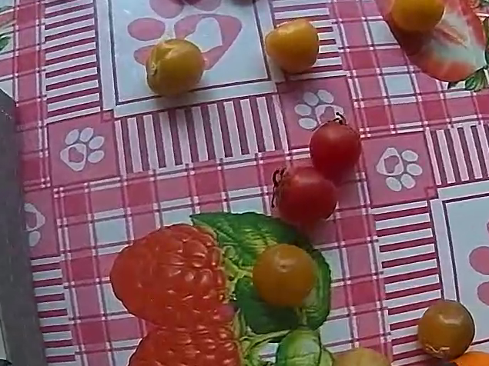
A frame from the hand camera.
1. Of the two sideways gaps around the red cherry tomato at (333, 144), is the gap to the left border the larger one?
yes
2. If this photo were printed across a two-page spread, which page would the red cherry tomato at (333, 144) be on, left or right?
right
